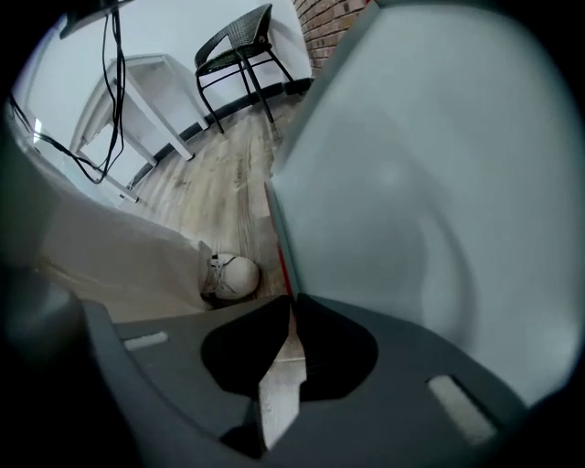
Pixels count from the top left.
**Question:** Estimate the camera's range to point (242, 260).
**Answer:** I'd say 28.2 cm.

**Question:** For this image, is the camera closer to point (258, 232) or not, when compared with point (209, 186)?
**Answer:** yes

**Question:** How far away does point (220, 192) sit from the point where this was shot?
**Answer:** Close to 44.2 cm.

